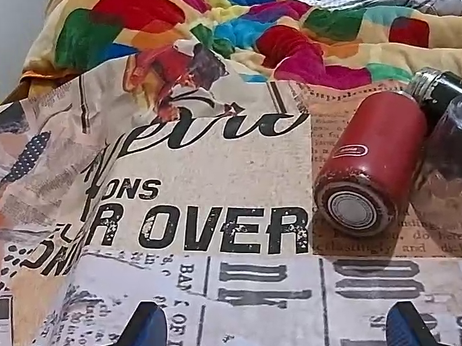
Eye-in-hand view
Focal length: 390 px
### Camera-to-blanket seen at [129, 4] range?
(1) 24.3 inches
(2) 94.5 inches
(3) 47.9 inches
(4) 12.3 inches
(1) 24.3 inches

### How wide must the gripper open to fit around the red flask seen at [363, 187]?
(1) 2.2 inches
(2) 1.1 inches
(1) 2.2 inches

### At what distance from the camera does the red flask seen at [363, 187] appear?
(1) 1.3 inches
(2) 2.4 inches
(3) 9.1 inches
(4) 4.7 inches
(3) 9.1 inches

